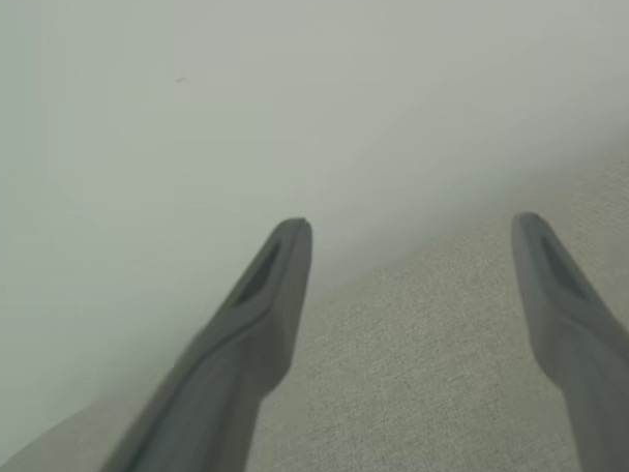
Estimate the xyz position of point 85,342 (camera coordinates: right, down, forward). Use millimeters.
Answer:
(-243, 114, 628)

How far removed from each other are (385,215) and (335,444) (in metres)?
0.305

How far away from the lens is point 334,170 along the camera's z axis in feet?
1.757

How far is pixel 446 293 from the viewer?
36.0cm

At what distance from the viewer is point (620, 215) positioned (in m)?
0.331

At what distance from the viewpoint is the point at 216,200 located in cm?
54.5

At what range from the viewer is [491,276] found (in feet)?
1.149

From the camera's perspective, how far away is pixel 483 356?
0.301m

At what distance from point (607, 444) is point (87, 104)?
503 mm

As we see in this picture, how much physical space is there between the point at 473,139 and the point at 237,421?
0.502 metres

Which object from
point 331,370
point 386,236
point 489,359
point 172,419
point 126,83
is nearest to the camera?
point 172,419

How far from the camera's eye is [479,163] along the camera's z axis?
54.5 cm

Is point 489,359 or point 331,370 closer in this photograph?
point 489,359

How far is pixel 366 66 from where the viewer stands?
0.478 meters

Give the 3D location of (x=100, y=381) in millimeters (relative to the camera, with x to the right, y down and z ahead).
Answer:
(-238, 165, 661)

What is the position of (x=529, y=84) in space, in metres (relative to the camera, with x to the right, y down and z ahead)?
(0.226, -0.162, 0.497)

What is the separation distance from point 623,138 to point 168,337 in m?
0.585

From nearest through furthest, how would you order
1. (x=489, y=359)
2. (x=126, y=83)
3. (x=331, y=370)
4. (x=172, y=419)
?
(x=172, y=419)
(x=489, y=359)
(x=331, y=370)
(x=126, y=83)

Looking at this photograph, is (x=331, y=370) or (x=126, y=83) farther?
(x=126, y=83)

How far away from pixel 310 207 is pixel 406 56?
7.36 inches

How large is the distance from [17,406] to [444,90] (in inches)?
23.54

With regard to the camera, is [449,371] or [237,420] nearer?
[237,420]

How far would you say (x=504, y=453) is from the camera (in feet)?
0.827
